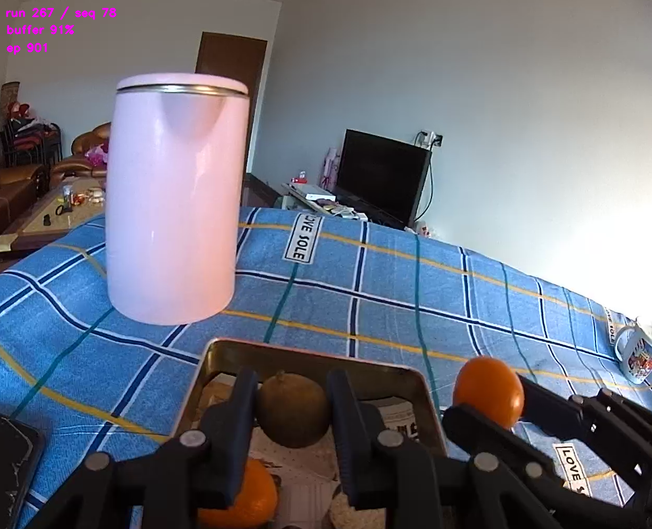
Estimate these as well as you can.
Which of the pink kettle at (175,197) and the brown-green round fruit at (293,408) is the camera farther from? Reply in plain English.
Of the pink kettle at (175,197) and the brown-green round fruit at (293,408), the one farther from the camera is the pink kettle.
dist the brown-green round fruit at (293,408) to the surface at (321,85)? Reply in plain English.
Between the brown-green round fruit at (293,408) and the surface at (321,85), the distance is 3.09 m.
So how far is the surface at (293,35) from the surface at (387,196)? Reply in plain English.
The direct distance between the surface at (293,35) and the surface at (387,196) works out to 2.73 m.
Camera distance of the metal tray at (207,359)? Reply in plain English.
In this image, the depth of the metal tray at (207,359) is roughly 0.19 m.
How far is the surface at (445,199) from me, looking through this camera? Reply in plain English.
The surface at (445,199) sits 1.65 m from the camera.
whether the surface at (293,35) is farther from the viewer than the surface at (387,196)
yes
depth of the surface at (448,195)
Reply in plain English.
The surface at (448,195) lies at roughly 1.63 m from the camera.
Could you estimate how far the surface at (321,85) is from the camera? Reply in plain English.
The depth at the surface at (321,85) is 2.66 m.
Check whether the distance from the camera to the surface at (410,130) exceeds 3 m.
no
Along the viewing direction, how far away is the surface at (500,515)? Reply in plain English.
The range from the camera to the surface at (500,515) is 0.05 m.
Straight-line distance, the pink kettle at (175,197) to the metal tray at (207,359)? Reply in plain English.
The segment joining the pink kettle at (175,197) and the metal tray at (207,359) has a length of 0.13 m.
